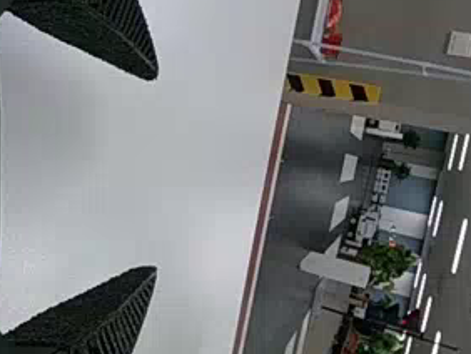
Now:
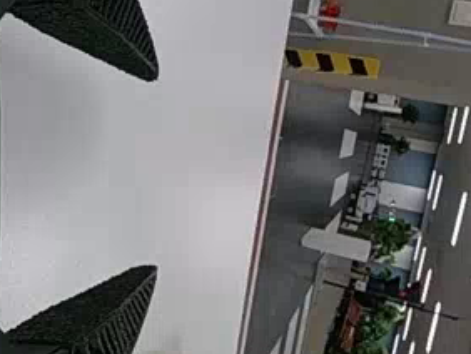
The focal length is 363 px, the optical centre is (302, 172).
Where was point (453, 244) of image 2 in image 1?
[453, 272]
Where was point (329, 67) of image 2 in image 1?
[331, 93]
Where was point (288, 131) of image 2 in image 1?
[288, 154]
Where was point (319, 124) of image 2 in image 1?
[321, 148]
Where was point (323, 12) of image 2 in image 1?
[325, 40]
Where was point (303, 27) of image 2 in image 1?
[305, 53]
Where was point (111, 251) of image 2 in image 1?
[110, 262]
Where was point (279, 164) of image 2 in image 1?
[280, 186]
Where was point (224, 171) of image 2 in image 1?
[222, 190]
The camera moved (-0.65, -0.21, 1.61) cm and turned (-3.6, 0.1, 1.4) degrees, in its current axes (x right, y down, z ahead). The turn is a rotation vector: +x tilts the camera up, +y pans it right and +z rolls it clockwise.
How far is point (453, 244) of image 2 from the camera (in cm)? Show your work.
Match in image 1: (453, 272)
Lens distortion: small
Corrected for the turn = (453, 272) rotated by (3.6, -0.1, -1.4) degrees = (452, 244)
Disparity in x = 452 - 453 = -1 px, too small to triangulate
Estimated depth ~ 819.5 cm
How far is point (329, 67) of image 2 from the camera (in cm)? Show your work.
Match in image 1: (331, 93)
Lens distortion: small
Corrected for the turn = (331, 93) rotated by (3.6, -0.1, -1.4) degrees = (329, 68)
Disparity in y = 68 - 67 = 1 px, too small to triangulate
Estimated depth ~ 202.4 cm
